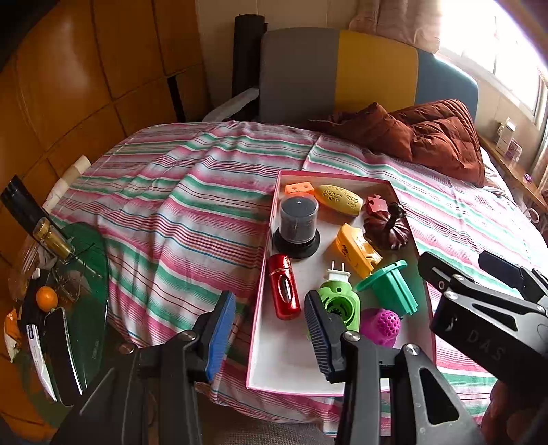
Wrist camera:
pink-rimmed white tray pixel:
(291, 356)
pixel (400, 213) range from camera:
206 mm
deeper object, pixel (332, 349) vs pixel (225, 61):
pixel (225, 61)
spatial distance pixel (394, 367) to the red cylinder at (283, 287):
151 mm
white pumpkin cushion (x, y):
not in the image
